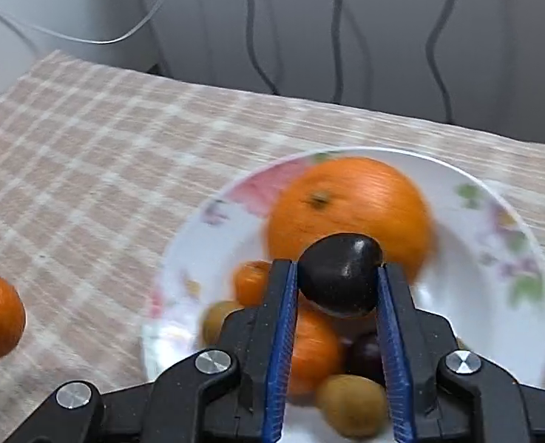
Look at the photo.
| closest to lens, the plate located at column 520, row 330 or the dark plum located at column 342, row 274 | The dark plum. |
| deeper object, the point at column 161, row 165 vs the point at column 483, row 222 | The point at column 161, row 165. |
| the point at column 381, row 193 or the point at column 269, row 383 in front | The point at column 269, row 383. |
| the point at column 262, row 251 depth (from camera) | 23.4 cm. |
| the point at column 502, row 404 camera range | 6.6 cm. |
